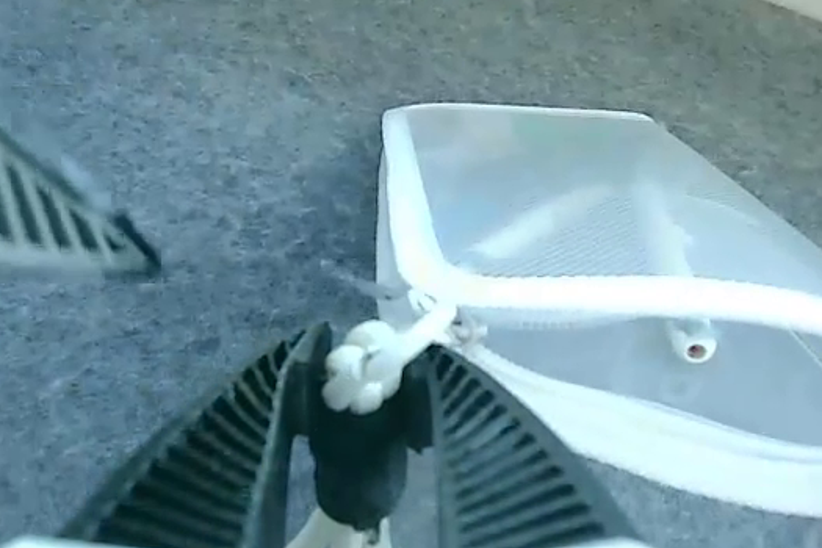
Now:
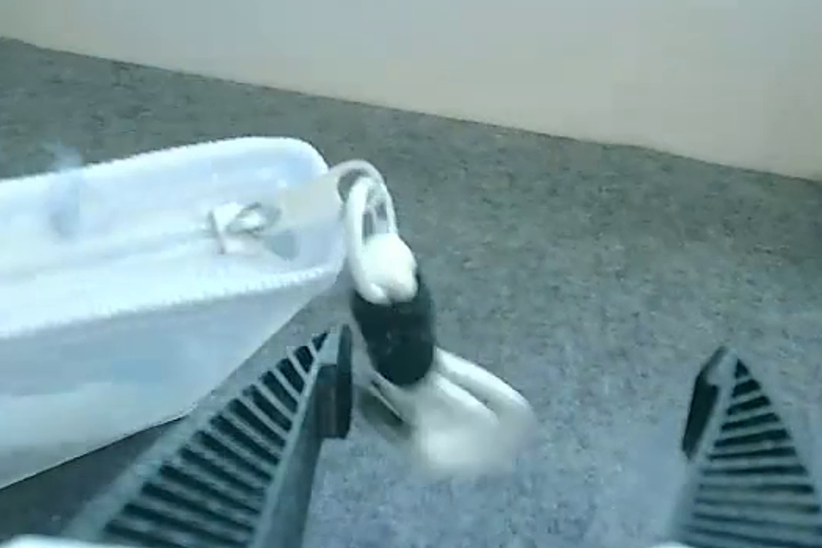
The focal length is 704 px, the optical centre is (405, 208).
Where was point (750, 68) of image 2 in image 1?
out of view
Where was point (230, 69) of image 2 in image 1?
out of view
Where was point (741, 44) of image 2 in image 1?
out of view
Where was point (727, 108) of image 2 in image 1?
out of view
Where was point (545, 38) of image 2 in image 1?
out of view
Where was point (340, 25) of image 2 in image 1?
out of view
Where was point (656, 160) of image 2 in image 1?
out of view
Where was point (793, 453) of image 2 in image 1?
on the gripper
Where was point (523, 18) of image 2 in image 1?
out of view
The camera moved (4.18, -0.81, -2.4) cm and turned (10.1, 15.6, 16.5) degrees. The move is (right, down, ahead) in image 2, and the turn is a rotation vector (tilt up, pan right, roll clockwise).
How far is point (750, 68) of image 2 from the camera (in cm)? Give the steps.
In image 1: out of view, so can't triangulate
Depth by eye ≈ 48.3 cm
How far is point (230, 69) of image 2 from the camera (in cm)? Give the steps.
In image 1: out of view, so can't triangulate
Depth by eye ≈ 51.5 cm
